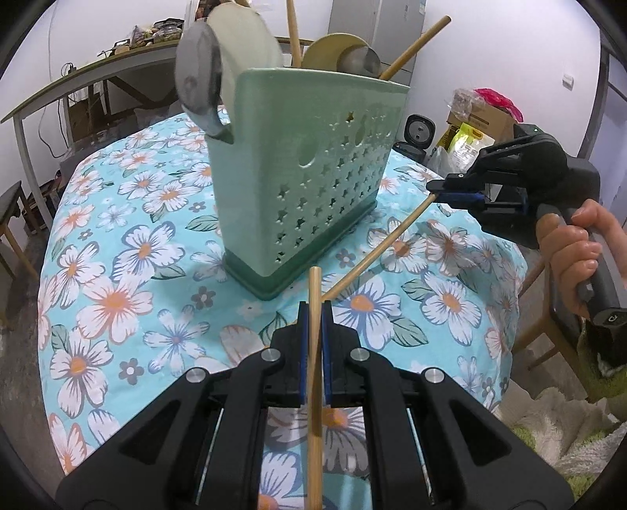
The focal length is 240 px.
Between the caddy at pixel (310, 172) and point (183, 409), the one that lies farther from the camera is the caddy at pixel (310, 172).
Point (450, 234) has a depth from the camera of 9.7 in.
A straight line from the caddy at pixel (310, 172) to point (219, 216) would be 2.6 in long.
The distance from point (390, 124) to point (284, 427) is 9.3 in.
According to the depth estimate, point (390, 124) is 7.3 in from the camera.
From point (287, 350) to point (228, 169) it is 3.6 in.
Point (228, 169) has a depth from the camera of 4.5 in.
